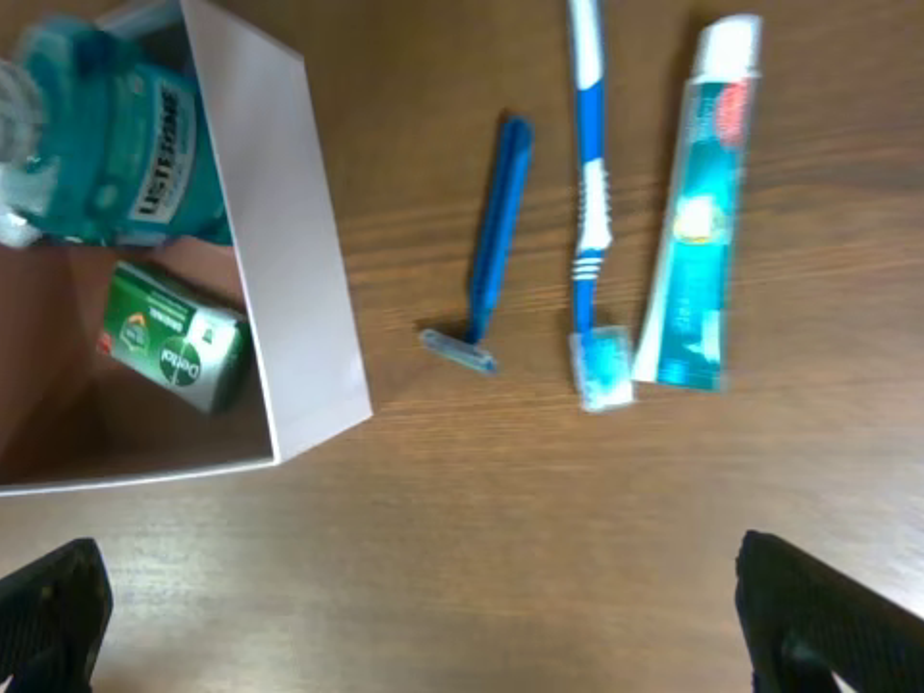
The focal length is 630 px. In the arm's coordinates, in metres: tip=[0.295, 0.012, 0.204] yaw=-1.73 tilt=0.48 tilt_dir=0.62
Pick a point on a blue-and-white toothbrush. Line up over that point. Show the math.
Blue-and-white toothbrush: pixel (597, 343)
Where the gripper would land: (566, 378)
Offset right in the picture ≈ 0.014 m
Offset up in the picture ≈ 0.018 m
Picture right, in the arm's axes = (cos(yaw), sin(yaw)) = (cos(-1.73), sin(-1.73)) = (-0.159, -0.987)
Picture up, in the arm's axes = (-sin(yaw), cos(yaw)) = (0.987, -0.159)
Move = offset right · picture right + offset up · picture up = 0.014 · (-0.159, -0.987) + 0.018 · (0.987, -0.159) = (0.016, -0.017) m
Target = tip + move = (0.295, 0.012) + (0.016, -0.017) = (0.311, -0.005) m
Distance to move = √(0.016² + (-0.017)²) = 0.023 m
Lined up to begin with (within 0.02 m)? 0.023 ≥ 0.02, so no
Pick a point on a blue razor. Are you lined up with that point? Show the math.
Blue razor: pixel (461, 349)
Where the gripper would land: (566, 378)
Offset right in the picture ≈ -0.050 m
Offset up in the picture ≈ 0.012 m
Picture right, in the arm's axes = (cos(yaw), sin(yaw)) = (cos(-1.73), sin(-1.73)) = (-0.159, -0.987)
Picture up, in the arm's axes = (-sin(yaw), cos(yaw)) = (0.987, -0.159)
Move = offset right · picture right + offset up · picture up = -0.050 · (-0.159, -0.987) + 0.012 · (0.987, -0.159) = (0.020, 0.047) m
Target = tip + move = (0.295, 0.012) + (0.020, 0.047) = (0.315, 0.059) m
Distance to move = √(0.020² + 0.047²) = 0.051 m
Lined up (within 0.02 m)? 0.051 ≥ 0.02, so no
